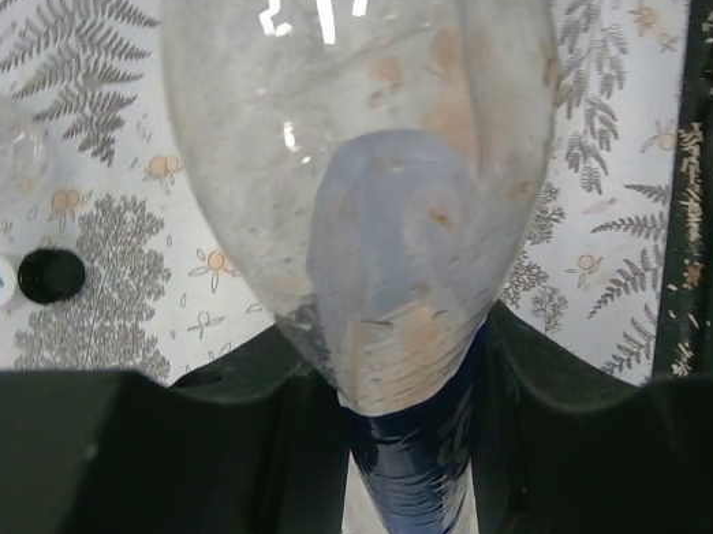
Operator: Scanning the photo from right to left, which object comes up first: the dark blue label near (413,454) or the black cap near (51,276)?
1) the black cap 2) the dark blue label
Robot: 2) the dark blue label
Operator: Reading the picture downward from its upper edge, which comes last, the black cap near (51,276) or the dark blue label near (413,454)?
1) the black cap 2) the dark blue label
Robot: 2) the dark blue label
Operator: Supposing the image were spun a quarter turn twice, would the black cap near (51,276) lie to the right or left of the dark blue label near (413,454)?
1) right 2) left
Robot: 1) right
